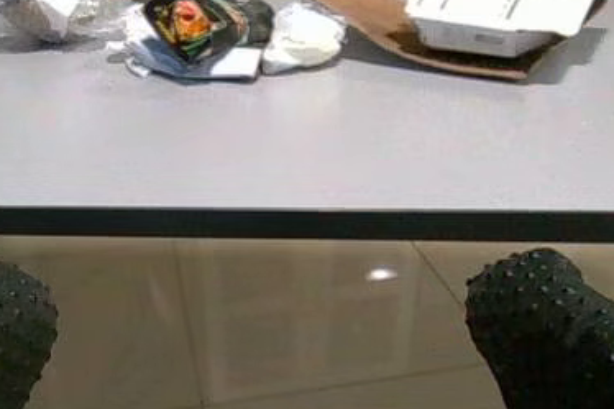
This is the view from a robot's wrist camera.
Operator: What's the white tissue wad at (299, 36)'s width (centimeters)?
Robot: The white tissue wad at (299, 36) measures 4.5 cm across.
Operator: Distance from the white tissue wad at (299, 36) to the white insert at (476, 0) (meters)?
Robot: Measured in 3D, the distance from the white insert at (476, 0) to the white tissue wad at (299, 36) is 0.111 m.
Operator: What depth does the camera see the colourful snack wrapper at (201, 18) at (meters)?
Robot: The camera sees the colourful snack wrapper at (201, 18) at a depth of 0.408 m.
